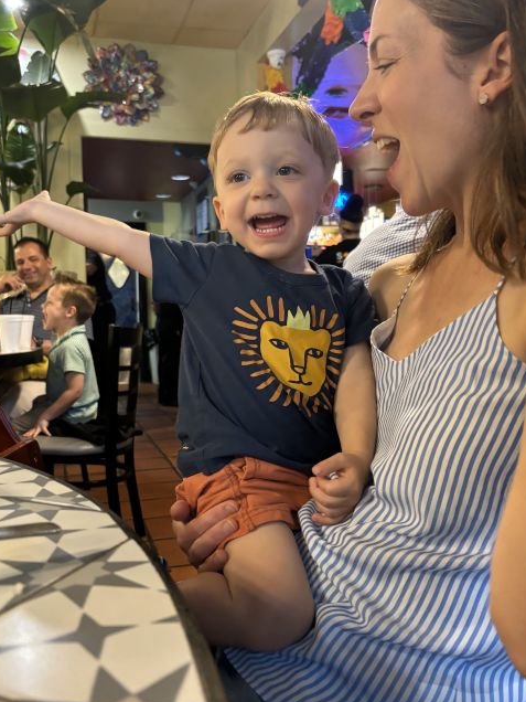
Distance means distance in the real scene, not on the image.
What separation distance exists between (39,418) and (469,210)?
264cm

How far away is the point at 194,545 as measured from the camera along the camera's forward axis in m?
0.96

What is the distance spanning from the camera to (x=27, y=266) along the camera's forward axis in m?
4.13

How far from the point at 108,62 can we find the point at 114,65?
6cm

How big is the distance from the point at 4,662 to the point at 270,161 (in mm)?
982

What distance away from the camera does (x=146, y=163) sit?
24.0 ft

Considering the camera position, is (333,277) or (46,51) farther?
(46,51)

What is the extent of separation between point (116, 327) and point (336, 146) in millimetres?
1718

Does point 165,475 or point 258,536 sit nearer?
point 258,536

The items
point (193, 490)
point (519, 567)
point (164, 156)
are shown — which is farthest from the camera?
point (164, 156)

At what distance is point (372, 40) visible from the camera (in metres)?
0.87

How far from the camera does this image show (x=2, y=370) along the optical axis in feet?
11.2

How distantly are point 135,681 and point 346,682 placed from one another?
0.47 m

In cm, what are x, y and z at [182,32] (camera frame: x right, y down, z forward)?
(-72, -285, 561)

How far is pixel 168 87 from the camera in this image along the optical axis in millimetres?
5921

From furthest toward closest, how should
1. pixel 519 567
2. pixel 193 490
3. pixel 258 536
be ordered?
pixel 193 490
pixel 258 536
pixel 519 567

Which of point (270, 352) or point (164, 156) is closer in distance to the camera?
point (270, 352)

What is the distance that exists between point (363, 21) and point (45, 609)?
3803 mm

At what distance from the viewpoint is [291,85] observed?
4840 millimetres

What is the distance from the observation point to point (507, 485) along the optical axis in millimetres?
704

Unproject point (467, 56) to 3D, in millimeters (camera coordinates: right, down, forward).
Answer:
(253, -366, 794)

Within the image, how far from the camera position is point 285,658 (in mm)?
790

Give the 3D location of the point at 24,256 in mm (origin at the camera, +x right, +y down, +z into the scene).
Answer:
(-1572, -622, 4127)
